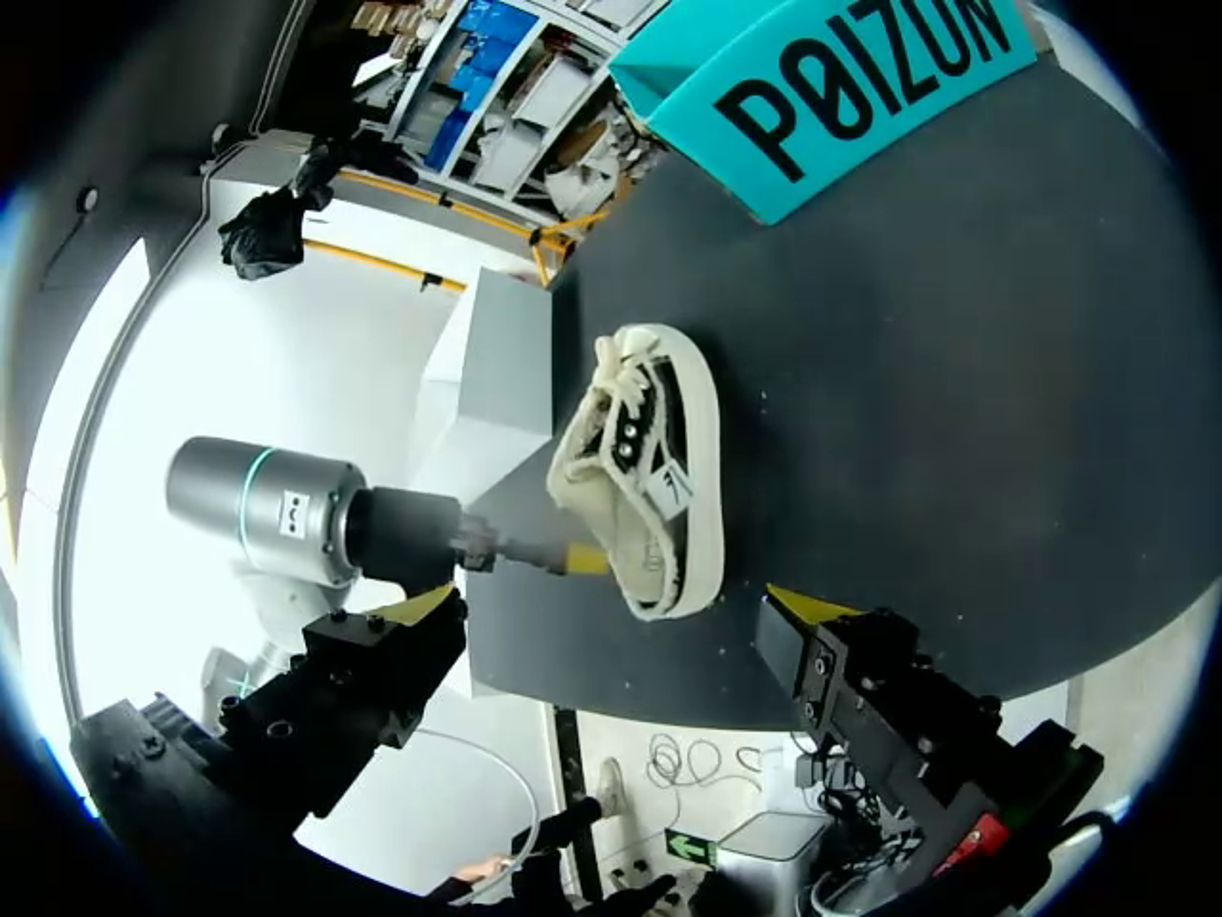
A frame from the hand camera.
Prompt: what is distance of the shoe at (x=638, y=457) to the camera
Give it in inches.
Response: 11.4

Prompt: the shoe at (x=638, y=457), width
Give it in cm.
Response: 13.7

